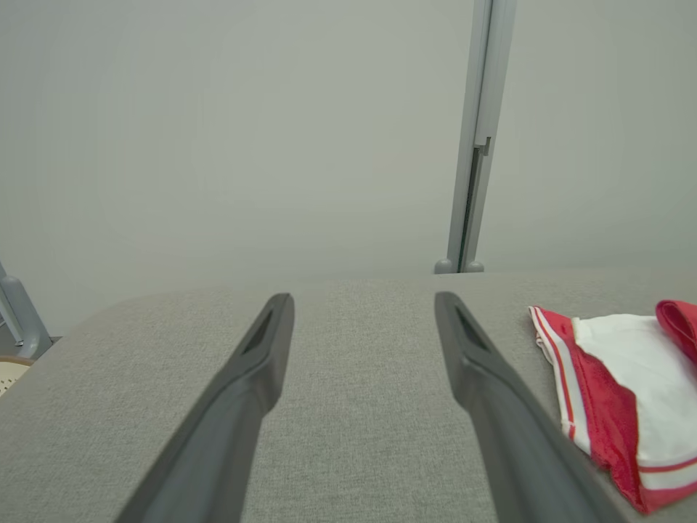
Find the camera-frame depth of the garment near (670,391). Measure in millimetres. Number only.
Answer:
208
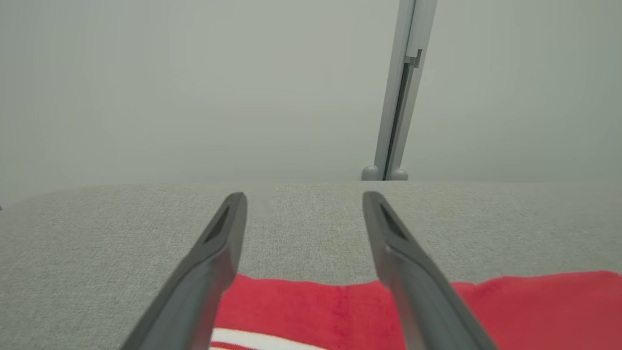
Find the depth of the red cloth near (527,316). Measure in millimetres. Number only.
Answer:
181
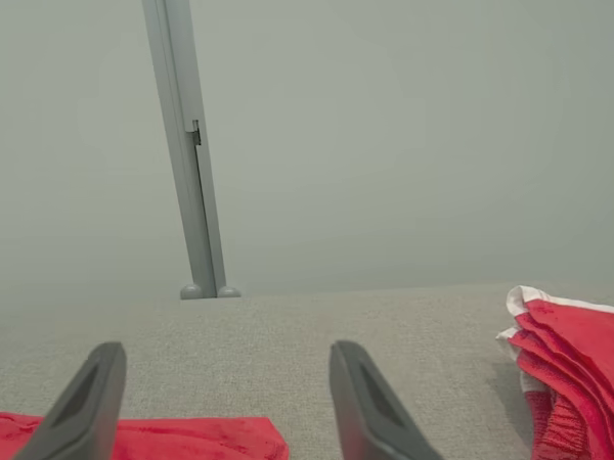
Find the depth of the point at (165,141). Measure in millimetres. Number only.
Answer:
743
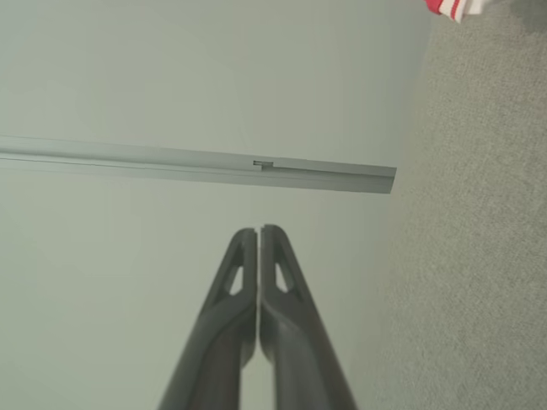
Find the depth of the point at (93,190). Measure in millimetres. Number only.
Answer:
742
